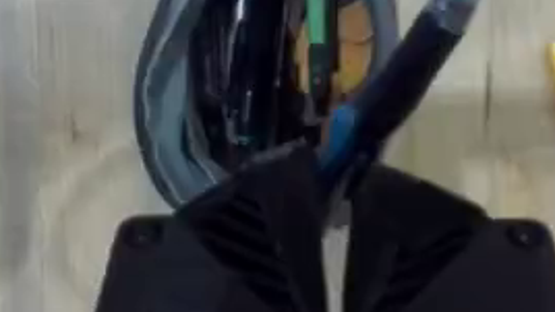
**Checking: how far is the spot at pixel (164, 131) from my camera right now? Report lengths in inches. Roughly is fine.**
About 12 in.

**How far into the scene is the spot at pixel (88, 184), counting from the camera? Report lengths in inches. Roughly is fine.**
About 16 in.

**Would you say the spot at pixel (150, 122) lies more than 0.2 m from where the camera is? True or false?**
True.

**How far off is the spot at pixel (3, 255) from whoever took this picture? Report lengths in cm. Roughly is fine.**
About 40 cm.

